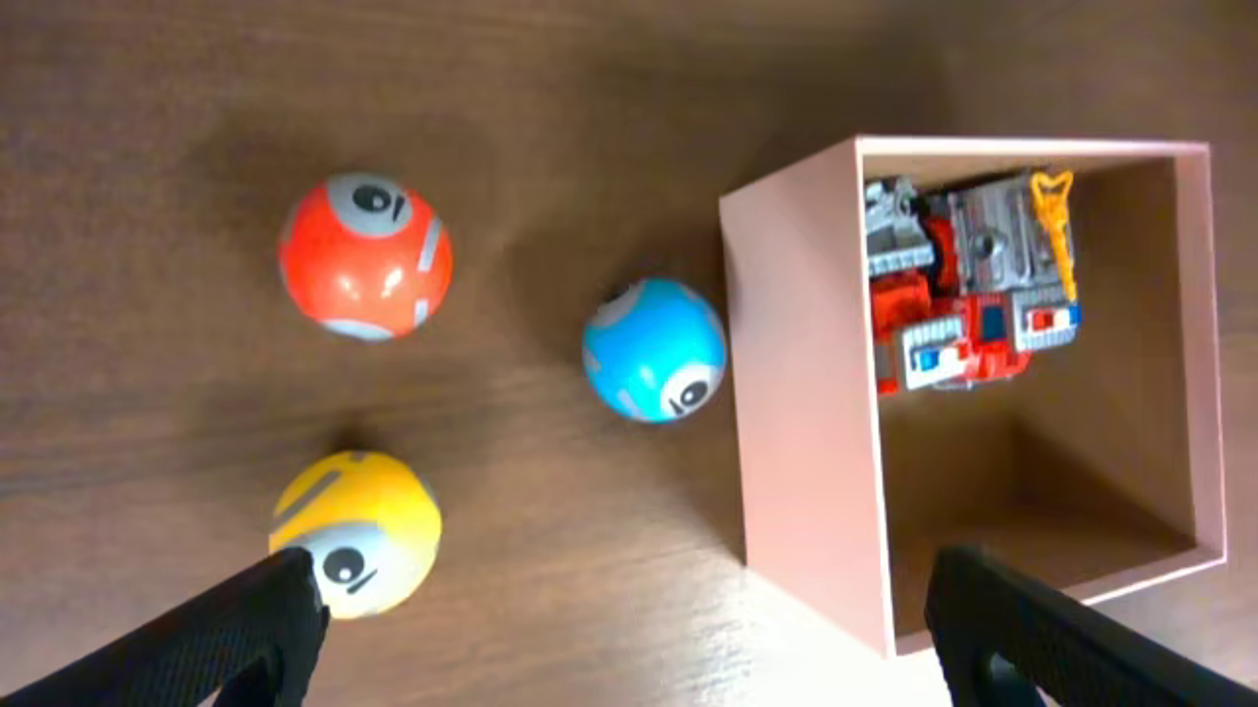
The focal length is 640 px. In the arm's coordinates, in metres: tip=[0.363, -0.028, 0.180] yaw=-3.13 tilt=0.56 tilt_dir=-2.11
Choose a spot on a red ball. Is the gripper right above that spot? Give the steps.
Red ball: at (364, 246)
Where the gripper would land: (491, 436)
Gap right in the image: about -0.048 m
Gap up in the image: about 0.070 m
Image right, in the arm's axes = (cos(yaw), sin(yaw)) = (cos(-3.13), sin(-3.13)) = (-1.000, -0.012)
Image up, in the arm's axes = (-sin(yaw), cos(yaw)) = (0.012, -1.000)
Move = gap right * image right + gap up * image up = -0.048 * (-1.000, -0.012) + 0.070 * (0.012, -1.000) = (0.049, -0.069) m
New position = tip + move = (0.363, -0.028) + (0.049, -0.069) = (0.412, -0.097) m
Distance to move = sqrt(0.049^2 + (-0.069)^2) = 0.085 m
Lined up (within 0.02 m)? 0.085 >= 0.02, so no
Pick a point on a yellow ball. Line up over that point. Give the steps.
Yellow ball: at (356, 513)
Where the gripper would land: (491, 436)
Gap right in the image: about -0.050 m
Gap up in the image: about -0.018 m
Image right, in the arm's axes = (cos(yaw), sin(yaw)) = (cos(-3.13), sin(-3.13)) = (-1.000, -0.012)
Image up, in the arm's axes = (-sin(yaw), cos(yaw)) = (0.012, -1.000)
Move = gap right * image right + gap up * image up = -0.050 * (-1.000, -0.012) + (-0.018) * (0.012, -1.000) = (0.050, 0.019) m
New position = tip + move = (0.363, -0.028) + (0.050, 0.019) = (0.413, -0.009) m
Distance to move = sqrt(0.050^2 + 0.019^2) = 0.053 m
Lined up before moving (within 0.02 m)? 0.053 >= 0.02, so no
